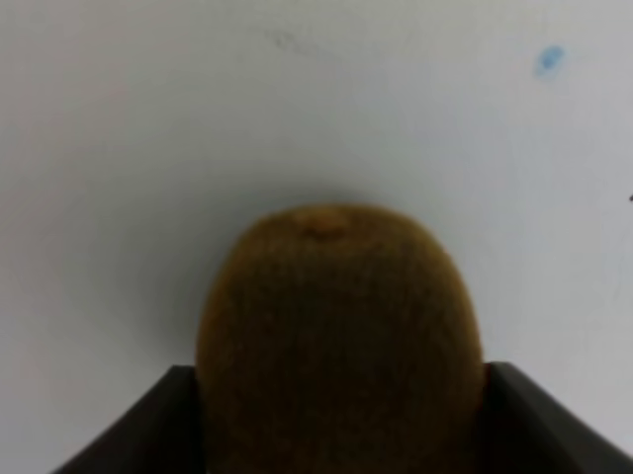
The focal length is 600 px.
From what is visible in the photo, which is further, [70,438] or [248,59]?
[70,438]

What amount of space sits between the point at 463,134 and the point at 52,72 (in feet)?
0.270

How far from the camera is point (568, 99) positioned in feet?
0.402

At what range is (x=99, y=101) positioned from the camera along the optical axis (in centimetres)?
12.0

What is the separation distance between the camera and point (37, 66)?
0.117 meters

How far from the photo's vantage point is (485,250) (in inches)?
5.27

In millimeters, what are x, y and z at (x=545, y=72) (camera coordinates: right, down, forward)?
(46, -32, 121)

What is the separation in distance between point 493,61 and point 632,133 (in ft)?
0.111

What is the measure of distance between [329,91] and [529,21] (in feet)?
0.133

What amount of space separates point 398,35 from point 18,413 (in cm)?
12.6

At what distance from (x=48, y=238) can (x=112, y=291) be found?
0.059ft

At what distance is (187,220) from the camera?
13.2 centimetres

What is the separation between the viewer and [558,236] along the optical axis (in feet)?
0.437

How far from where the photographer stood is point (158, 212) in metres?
0.131

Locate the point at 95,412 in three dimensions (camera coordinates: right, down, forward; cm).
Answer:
(-5.4, 4.4, 15.0)

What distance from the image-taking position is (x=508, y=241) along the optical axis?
133 millimetres

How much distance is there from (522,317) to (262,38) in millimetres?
85

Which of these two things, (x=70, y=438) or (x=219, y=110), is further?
(x=70, y=438)

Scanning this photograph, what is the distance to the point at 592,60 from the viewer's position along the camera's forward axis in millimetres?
120

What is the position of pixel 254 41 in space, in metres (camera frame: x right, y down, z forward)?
(-0.012, -0.037, 0.117)
